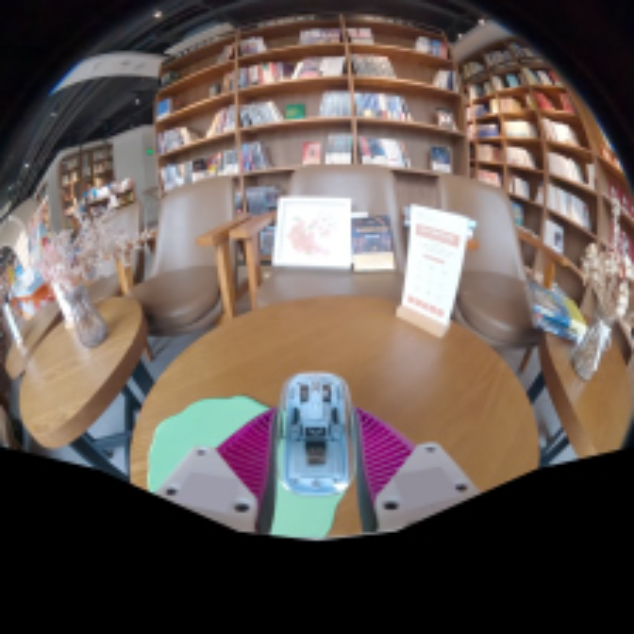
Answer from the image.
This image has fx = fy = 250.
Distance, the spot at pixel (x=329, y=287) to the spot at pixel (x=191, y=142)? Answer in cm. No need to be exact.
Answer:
It comes to 185 centimeters.
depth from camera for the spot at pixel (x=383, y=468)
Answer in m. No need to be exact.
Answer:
Approximately 0.09 meters.
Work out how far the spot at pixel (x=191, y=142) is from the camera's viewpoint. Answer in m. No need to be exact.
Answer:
Roughly 1.46 meters from the viewpoint.
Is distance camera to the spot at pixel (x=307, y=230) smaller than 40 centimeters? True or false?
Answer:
False.
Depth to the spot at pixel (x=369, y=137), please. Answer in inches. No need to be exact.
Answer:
Around 61 inches.
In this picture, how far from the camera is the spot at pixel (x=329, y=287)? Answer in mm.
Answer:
804 millimeters from the camera.
